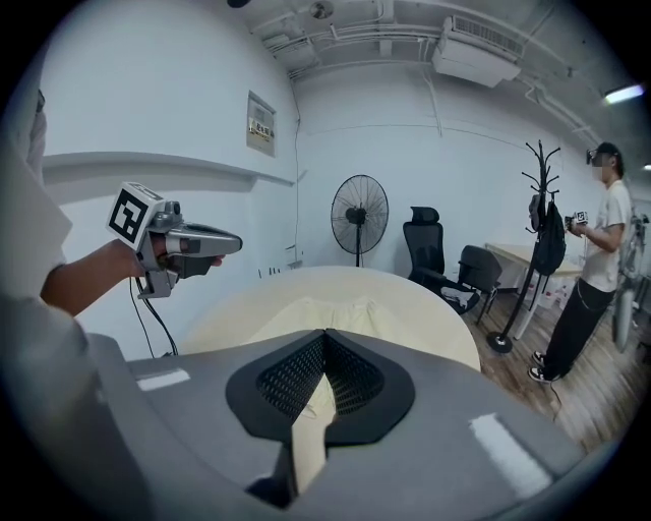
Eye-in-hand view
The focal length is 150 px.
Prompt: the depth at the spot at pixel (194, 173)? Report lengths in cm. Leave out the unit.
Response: 72.1

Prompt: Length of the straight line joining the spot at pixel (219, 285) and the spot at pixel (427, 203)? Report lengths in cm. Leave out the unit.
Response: 217.9

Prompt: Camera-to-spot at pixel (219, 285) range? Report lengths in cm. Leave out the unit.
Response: 98.1

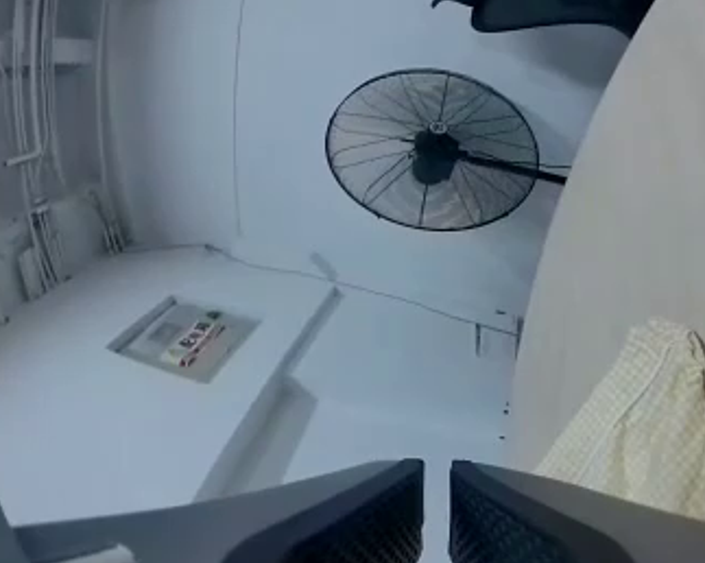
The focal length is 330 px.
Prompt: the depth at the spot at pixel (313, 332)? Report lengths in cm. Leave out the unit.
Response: 151.9

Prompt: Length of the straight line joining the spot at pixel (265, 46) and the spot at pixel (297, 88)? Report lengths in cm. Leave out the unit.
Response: 27.5

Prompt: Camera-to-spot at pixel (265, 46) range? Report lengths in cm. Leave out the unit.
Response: 144.7

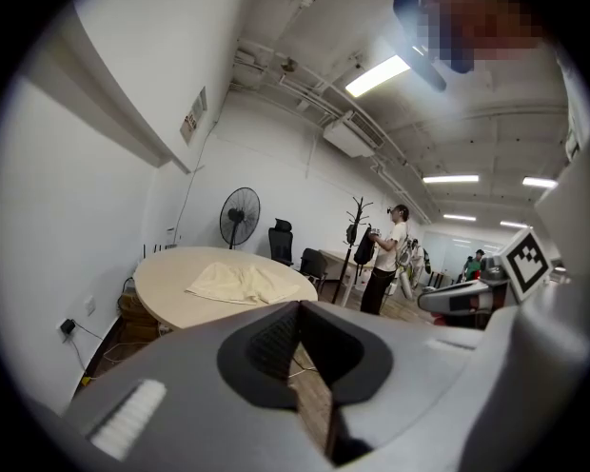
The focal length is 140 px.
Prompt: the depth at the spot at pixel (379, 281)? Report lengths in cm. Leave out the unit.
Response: 161.0

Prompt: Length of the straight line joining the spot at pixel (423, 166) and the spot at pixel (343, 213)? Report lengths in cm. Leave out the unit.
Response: 271.8

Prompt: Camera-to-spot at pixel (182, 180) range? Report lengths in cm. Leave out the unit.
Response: 144.0

